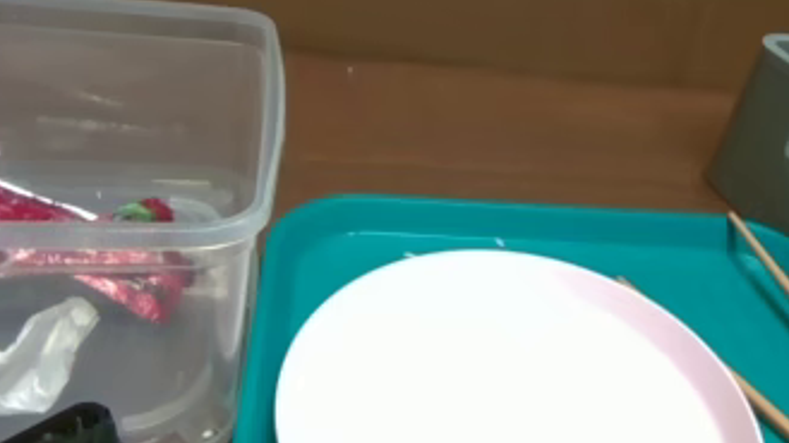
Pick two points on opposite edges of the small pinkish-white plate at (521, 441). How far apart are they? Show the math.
True size ≈ 18.3 cm
Edge pixels: (276, 426), (756, 426)
Size in the image = 756 − 276 = 480 px
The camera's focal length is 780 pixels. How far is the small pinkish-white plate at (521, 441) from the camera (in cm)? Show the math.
Depth = focal length × true size / size in the image = 780 × 18.3 / 480 = 29.7 cm
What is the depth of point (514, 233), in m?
0.423
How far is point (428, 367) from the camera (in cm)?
32.6
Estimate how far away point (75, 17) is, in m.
0.346
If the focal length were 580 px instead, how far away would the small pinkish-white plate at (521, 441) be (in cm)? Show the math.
Depth = focal length × true size / size in the image = 580 × 18.3 / 480 = 22.1 cm
